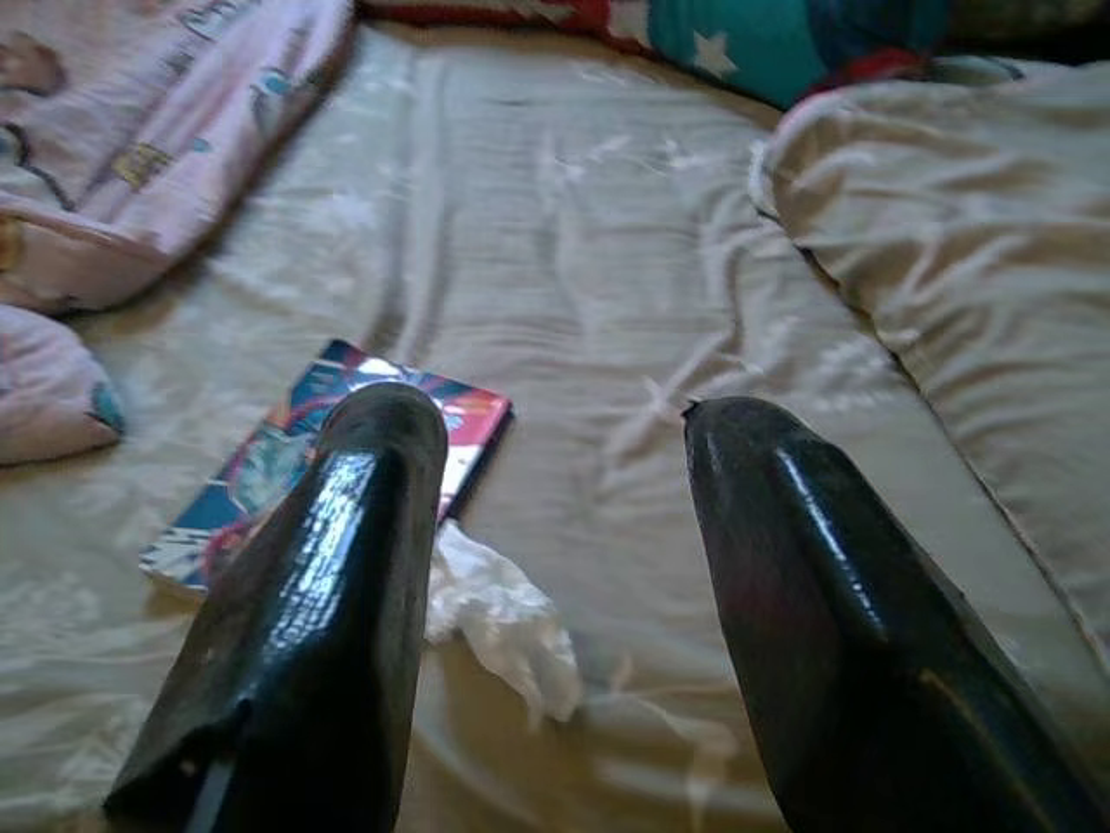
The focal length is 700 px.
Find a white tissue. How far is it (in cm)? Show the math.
Pixel: (483, 597)
Edge pixels: (476, 657), (533, 587)
Size in pixels = sqrt((533 - 476)^2 + (657 - 587)^2) = 90 px
Physical size: about 4.7 cm
Depth = focal length * physical size / size in pixels = 700 * 4.7 / 90 = 36.6 cm
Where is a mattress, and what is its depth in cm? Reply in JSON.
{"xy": [517, 212], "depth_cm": 71.0}
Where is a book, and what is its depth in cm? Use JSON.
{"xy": [191, 554], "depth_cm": 40.7}
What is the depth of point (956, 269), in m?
0.513
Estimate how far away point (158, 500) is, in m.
0.451
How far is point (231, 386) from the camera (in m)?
0.522
